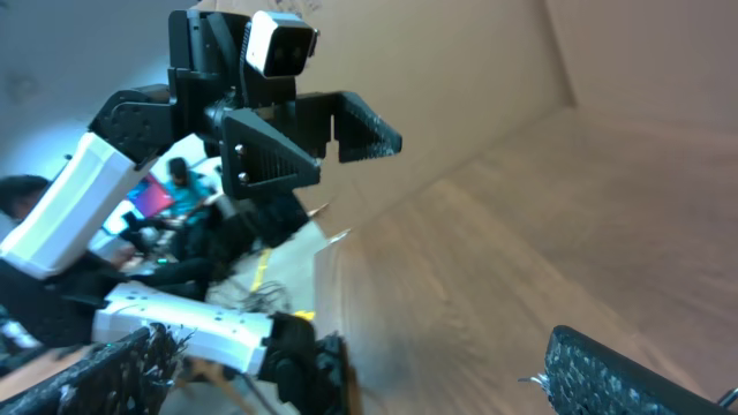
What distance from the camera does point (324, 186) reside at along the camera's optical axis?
1.01 meters

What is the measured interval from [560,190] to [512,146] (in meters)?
0.29

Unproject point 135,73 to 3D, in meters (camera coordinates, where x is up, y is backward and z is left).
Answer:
(1.182, -3.299, 2.050)

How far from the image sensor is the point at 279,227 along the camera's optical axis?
3.11 metres

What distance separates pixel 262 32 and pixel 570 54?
2.803ft

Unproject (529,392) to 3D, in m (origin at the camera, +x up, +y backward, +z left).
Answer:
(-0.212, -0.421, -0.186)

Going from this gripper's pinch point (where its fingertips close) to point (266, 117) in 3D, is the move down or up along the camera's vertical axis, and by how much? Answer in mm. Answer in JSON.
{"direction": "up", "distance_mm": 108}

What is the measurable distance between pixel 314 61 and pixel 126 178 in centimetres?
61.1

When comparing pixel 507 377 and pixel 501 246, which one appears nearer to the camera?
pixel 507 377

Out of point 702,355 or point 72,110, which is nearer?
point 702,355

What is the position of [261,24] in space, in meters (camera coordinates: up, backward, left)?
(0.136, -0.279, 0.078)

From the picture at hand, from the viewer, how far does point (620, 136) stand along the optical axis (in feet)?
2.50

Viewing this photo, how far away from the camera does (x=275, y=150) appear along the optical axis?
0.25m

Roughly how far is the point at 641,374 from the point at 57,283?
531 millimetres

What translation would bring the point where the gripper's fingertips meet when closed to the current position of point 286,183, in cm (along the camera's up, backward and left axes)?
(5.0, -16.3, 5.4)

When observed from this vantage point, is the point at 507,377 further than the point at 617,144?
No

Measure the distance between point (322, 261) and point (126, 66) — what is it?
10.982 feet

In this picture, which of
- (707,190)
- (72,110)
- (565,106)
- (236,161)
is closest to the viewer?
(236,161)

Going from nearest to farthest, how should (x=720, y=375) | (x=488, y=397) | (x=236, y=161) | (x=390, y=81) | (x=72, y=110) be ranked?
1. (x=236, y=161)
2. (x=720, y=375)
3. (x=488, y=397)
4. (x=390, y=81)
5. (x=72, y=110)

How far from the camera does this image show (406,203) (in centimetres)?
99.9

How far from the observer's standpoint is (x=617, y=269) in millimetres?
500

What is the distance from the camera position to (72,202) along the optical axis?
38.7 centimetres

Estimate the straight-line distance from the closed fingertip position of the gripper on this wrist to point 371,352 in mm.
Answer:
544

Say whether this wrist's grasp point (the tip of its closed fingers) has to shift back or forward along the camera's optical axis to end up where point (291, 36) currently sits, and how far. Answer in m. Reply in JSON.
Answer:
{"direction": "forward", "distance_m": 0.188}

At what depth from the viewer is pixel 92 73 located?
324.6 cm

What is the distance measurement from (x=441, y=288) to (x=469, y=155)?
50.4 cm

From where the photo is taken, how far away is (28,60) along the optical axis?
10.283 ft
